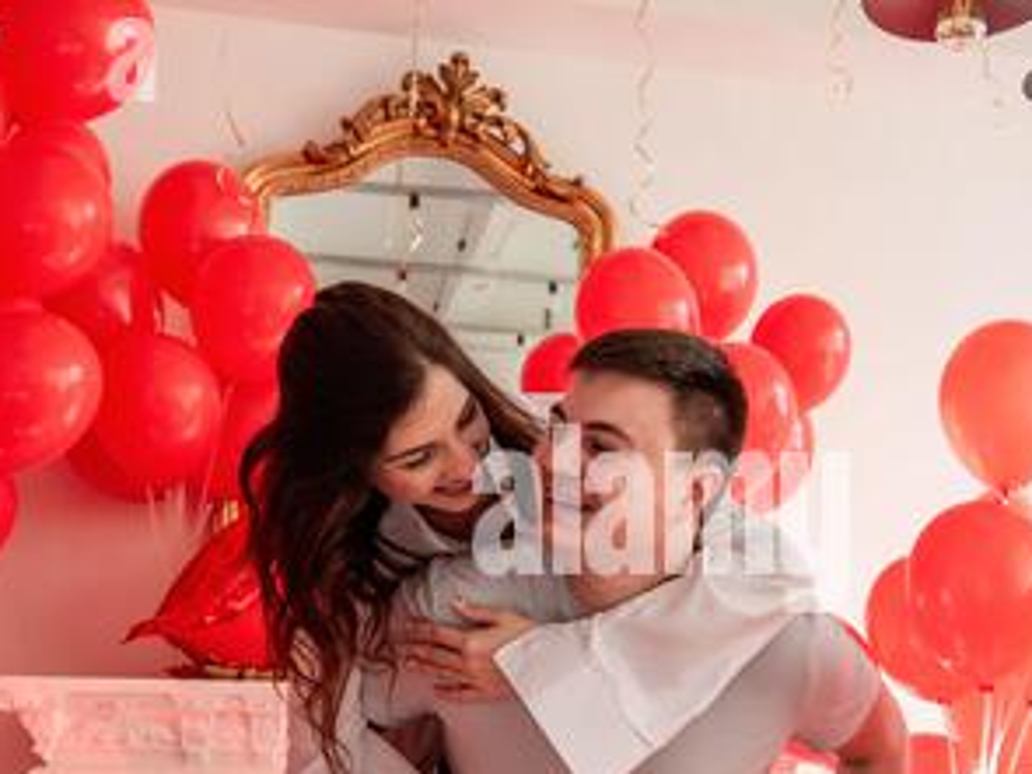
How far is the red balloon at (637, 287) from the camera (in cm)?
256.1
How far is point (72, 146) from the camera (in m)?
2.488
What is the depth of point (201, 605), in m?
2.812
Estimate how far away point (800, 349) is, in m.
2.961
